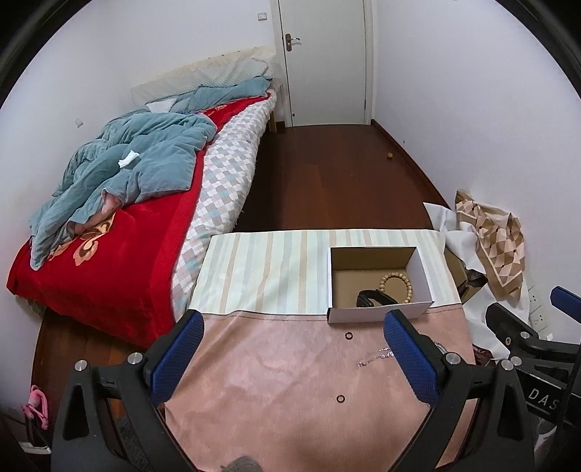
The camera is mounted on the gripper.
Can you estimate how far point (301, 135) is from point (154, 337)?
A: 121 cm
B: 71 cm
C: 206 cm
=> C
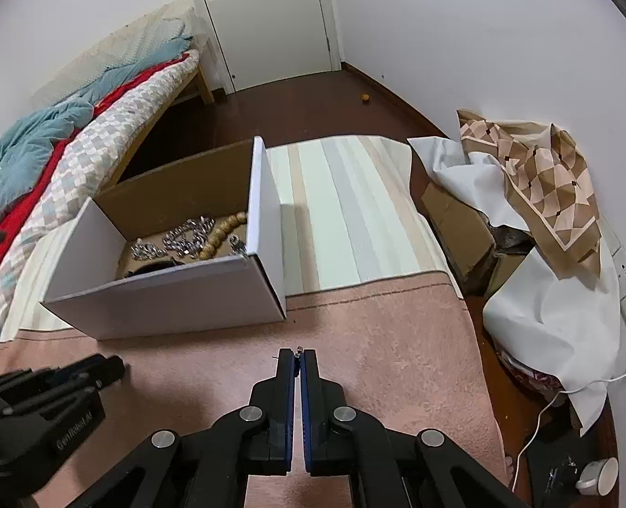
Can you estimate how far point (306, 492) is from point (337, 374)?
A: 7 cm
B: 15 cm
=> A
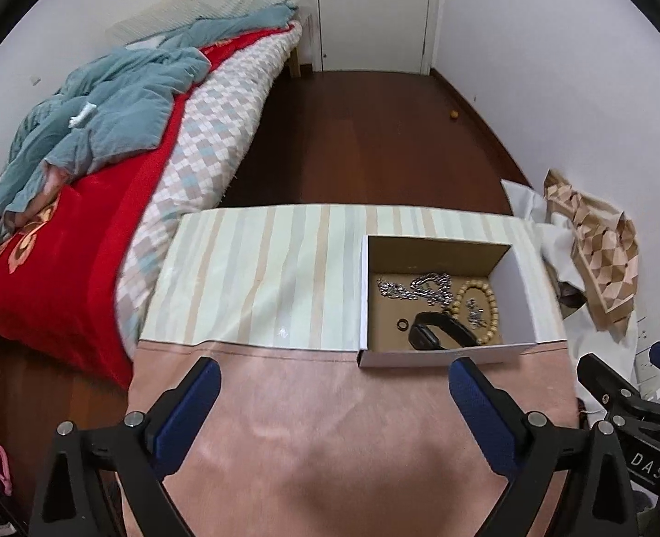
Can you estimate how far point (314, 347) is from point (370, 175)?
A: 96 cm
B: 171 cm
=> A
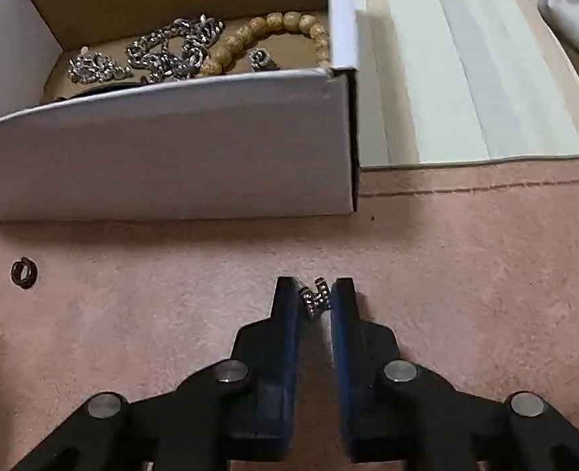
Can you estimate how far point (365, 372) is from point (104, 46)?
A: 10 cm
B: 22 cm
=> B
